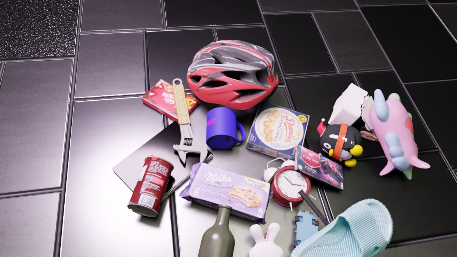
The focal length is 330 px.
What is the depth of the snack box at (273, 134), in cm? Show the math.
Edge pixels: (252, 123), (304, 140)
True size ≈ 14.8 cm
Apparent size = √((304 - 252)² + (140 - 123)²) = 55 px
Depth = focal length × true size / apparent size = 330 × 14.8 / 55 = 88.8 cm
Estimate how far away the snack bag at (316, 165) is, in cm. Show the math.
Edge pixels: (295, 155), (343, 178)
True size ≈ 13.4 cm
Apparent size = √((343 - 295)² + (178 - 155)²) = 53 px
Depth = focal length × true size / apparent size = 330 × 13.4 / 53 = 83.4 cm
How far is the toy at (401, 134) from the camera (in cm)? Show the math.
Edge pixels: (394, 93), (409, 179)
True size ≈ 22.8 cm
Apparent size = √((409 - 394)² + (179 - 93)²) = 87 px
Depth = focal length × true size / apparent size = 330 × 22.8 / 87 = 86.5 cm
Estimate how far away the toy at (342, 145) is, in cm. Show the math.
Edge pixels: (317, 128), (362, 152)
True size ≈ 13.6 cm
Apparent size = √((362 - 317)² + (152 - 128)²) = 51 px
Depth = focal length × true size / apparent size = 330 × 13.6 / 51 = 88.0 cm
